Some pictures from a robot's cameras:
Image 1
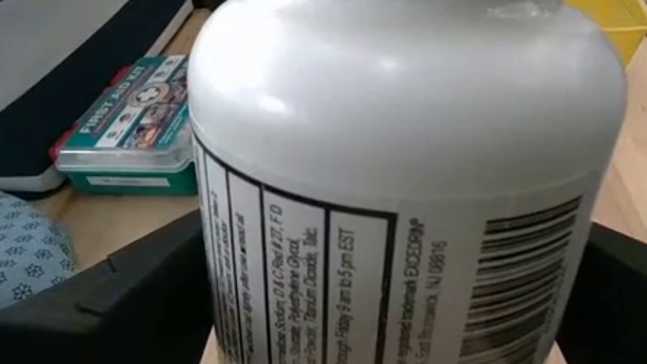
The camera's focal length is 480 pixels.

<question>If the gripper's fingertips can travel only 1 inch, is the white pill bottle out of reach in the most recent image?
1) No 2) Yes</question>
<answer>2)</answer>
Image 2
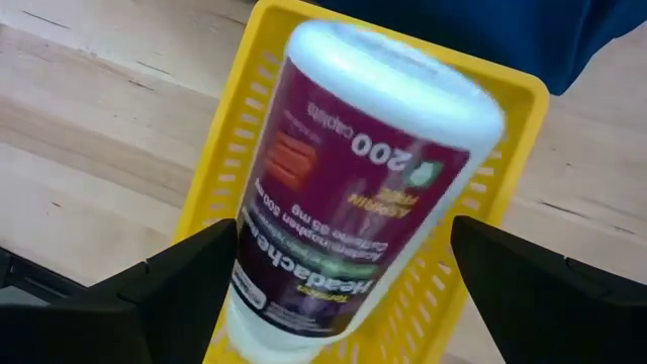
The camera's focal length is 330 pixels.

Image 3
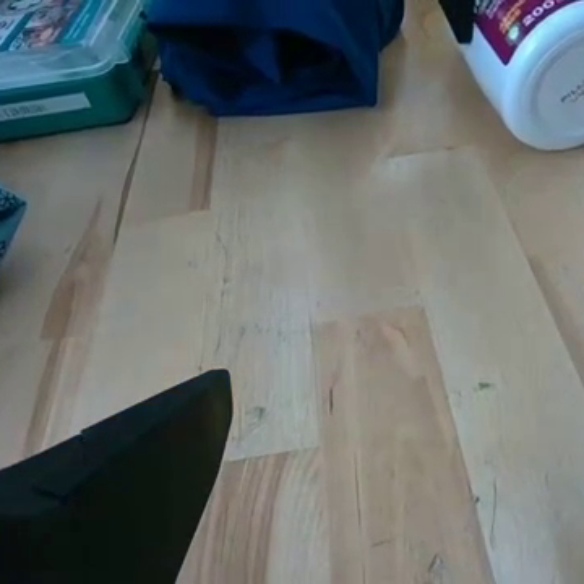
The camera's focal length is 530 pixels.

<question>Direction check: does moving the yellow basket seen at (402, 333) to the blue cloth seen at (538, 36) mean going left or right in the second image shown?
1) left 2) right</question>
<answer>2)</answer>
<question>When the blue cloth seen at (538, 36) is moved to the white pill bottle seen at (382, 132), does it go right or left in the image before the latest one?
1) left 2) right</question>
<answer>1)</answer>
